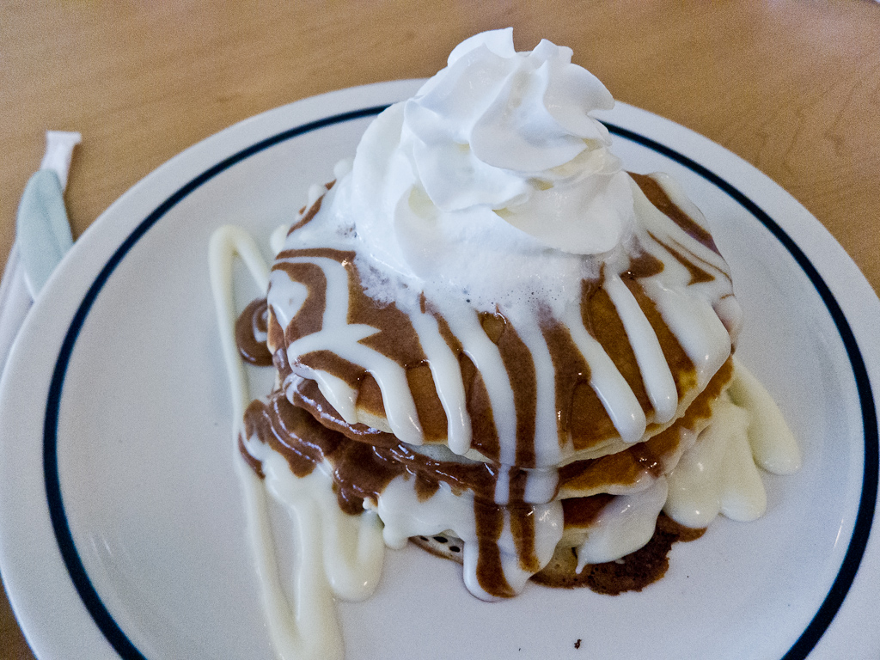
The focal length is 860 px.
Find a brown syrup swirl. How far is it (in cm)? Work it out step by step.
Location: (253, 333)
Opposite edges: (253, 301), (254, 363)
Size in the image = sqrt((254 - 253)^2 + (363 - 301)^2) = 62 px
Actual size ≈ 1.9 cm
Distance = focal length * actual size / size in the image = 860 * 1.9 / 62 = 26.4 cm
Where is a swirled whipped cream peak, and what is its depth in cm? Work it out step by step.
Location: (491, 179)
Opposite edges: (357, 236), (606, 131)
Size in the image = sqrt((606 - 357)^2 + (236 - 131)^2) = 270 px
Actual size ≈ 6.4 cm
Distance = focal length * actual size / size in the image = 860 * 6.4 / 270 = 20.4 cm
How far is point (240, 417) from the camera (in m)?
0.247
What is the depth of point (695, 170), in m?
0.285
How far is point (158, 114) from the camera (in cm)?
31.9
